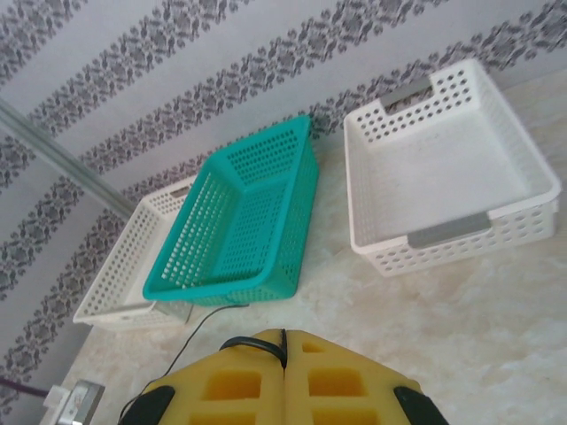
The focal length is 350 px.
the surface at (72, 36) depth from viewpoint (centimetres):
62.1
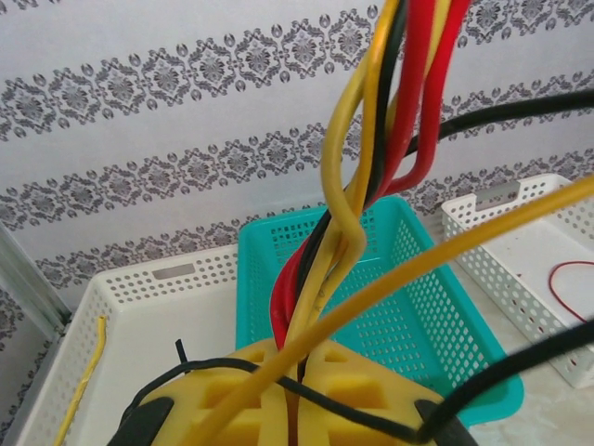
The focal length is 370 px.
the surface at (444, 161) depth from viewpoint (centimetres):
57.9
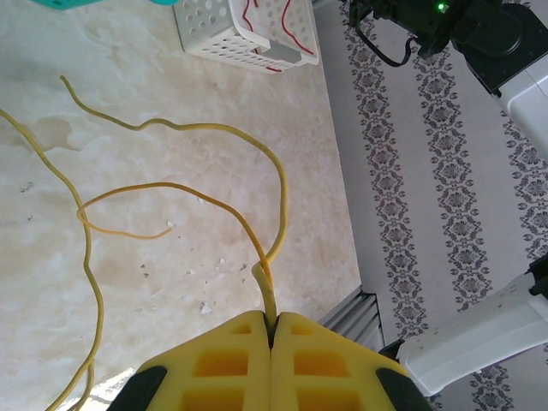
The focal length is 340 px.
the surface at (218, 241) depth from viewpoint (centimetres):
38.6
